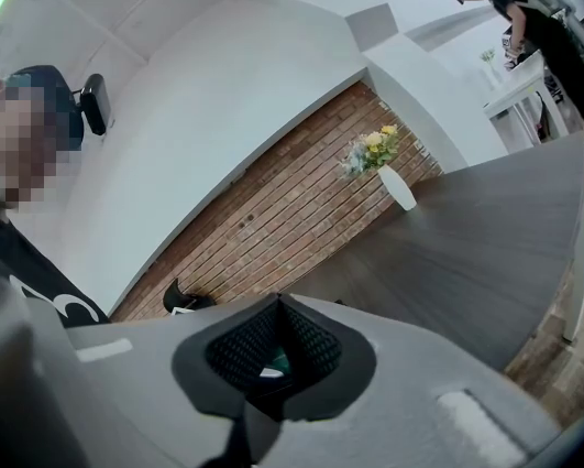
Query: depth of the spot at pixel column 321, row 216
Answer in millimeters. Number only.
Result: 875
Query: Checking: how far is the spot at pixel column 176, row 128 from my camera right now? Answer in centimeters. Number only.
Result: 76.6
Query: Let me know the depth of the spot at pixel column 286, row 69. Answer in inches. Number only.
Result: 26.0
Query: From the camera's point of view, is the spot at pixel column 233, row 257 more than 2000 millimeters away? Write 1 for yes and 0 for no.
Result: 0
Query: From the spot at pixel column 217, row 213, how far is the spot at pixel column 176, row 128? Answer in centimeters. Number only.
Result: 60.6
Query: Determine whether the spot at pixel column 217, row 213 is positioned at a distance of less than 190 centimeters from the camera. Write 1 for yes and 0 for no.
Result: 1
